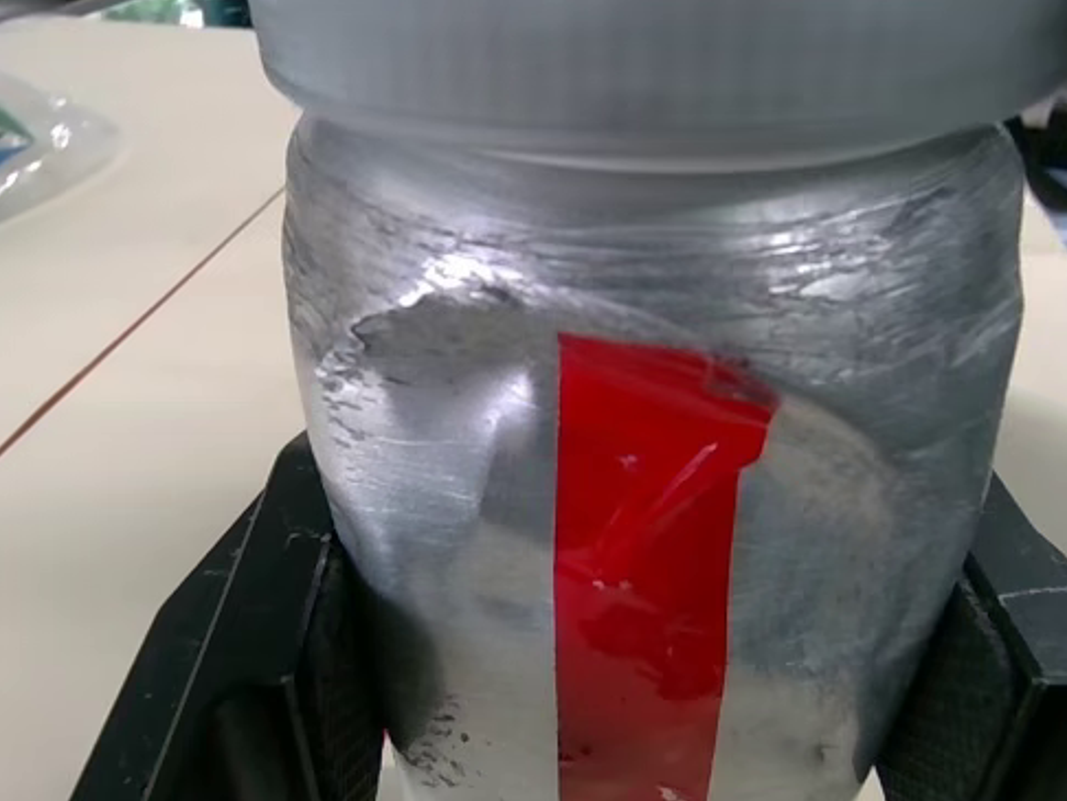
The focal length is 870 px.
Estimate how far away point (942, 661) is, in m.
0.065
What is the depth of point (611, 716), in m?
0.062
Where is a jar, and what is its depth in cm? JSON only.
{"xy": [655, 523], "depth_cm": 5.5}
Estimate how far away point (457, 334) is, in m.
0.056
